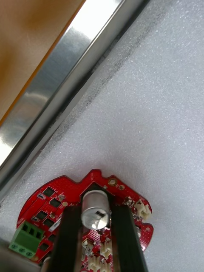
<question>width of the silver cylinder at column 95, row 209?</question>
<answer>about 0.016 meters</answer>
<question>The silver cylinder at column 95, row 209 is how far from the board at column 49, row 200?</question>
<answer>about 0.035 meters</answer>
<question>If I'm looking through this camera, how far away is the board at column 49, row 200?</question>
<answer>about 0.108 meters</answer>
